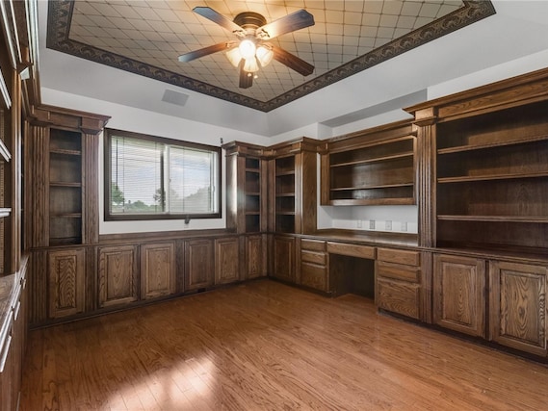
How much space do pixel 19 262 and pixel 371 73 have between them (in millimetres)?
3932

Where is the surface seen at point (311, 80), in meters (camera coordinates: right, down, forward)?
(0.51, -1.71, 3.88)

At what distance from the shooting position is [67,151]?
3108 mm

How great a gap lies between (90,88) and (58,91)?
35 centimetres

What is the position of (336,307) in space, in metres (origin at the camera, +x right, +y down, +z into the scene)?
(0.79, 1.31, 3.65)

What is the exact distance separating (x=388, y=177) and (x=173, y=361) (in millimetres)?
3497

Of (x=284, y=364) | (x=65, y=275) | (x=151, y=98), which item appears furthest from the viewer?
(x=151, y=98)

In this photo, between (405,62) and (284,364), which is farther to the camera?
(405,62)

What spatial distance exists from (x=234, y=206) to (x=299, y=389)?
122 inches

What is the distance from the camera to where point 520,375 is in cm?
225

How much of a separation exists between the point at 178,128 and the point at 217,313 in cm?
278

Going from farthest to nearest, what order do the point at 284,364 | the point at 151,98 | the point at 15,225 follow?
the point at 151,98 > the point at 284,364 > the point at 15,225

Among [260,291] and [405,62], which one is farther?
[260,291]

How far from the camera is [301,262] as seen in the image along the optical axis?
4.38 metres

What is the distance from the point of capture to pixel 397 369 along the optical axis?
2.28 metres

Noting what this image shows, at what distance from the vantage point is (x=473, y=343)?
108 inches

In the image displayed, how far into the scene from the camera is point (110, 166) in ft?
12.0

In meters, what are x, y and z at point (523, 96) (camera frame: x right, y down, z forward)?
(2.15, -0.94, 2.54)

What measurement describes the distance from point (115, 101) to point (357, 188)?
11.7 feet

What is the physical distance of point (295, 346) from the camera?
2.60 meters

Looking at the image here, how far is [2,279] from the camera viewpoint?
163cm

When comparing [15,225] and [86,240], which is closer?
[15,225]

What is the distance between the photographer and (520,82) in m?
2.52
